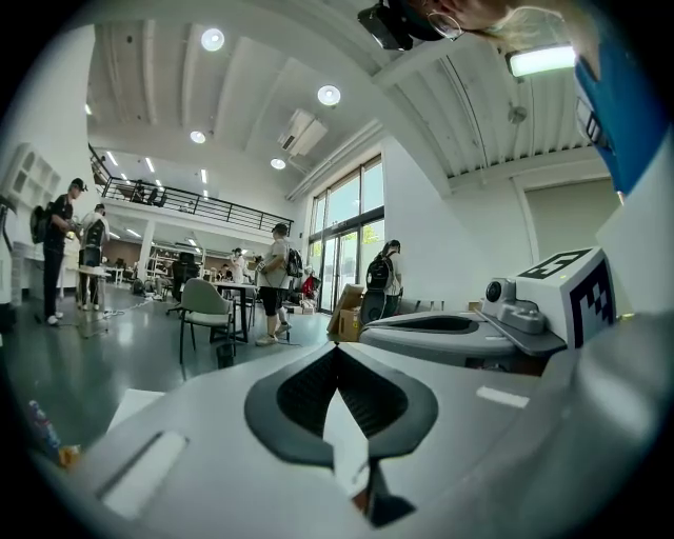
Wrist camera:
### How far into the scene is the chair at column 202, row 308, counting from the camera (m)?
The depth is 1.05m.

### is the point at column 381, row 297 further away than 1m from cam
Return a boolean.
true

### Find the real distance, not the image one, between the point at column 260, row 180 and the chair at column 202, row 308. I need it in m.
Looks like 6.39m.

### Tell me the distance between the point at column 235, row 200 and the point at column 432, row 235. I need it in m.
6.43m

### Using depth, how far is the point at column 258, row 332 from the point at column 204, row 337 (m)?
About 0.85m, straight-line.

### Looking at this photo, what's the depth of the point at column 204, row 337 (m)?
Approximately 1.64m.

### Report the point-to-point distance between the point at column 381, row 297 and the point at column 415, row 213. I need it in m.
About 1.73m.

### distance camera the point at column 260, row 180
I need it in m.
About 5.76m from the camera.

